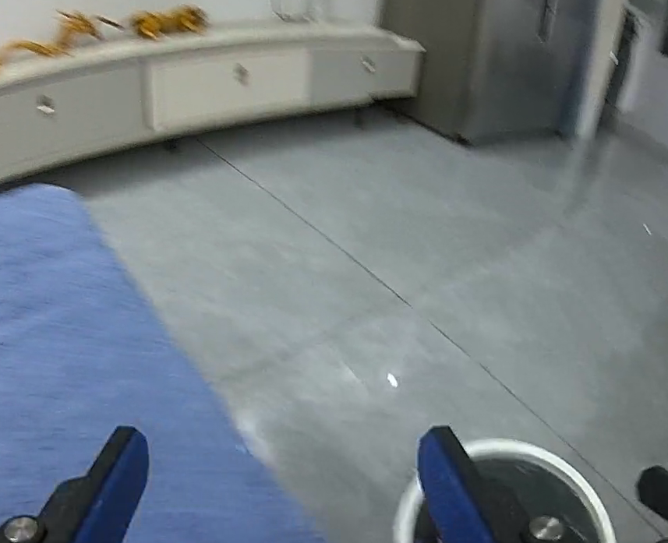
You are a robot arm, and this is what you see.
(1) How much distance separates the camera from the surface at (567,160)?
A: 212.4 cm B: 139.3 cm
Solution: A
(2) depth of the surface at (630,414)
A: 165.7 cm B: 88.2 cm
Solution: B
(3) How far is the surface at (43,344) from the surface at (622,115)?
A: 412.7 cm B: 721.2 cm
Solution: A
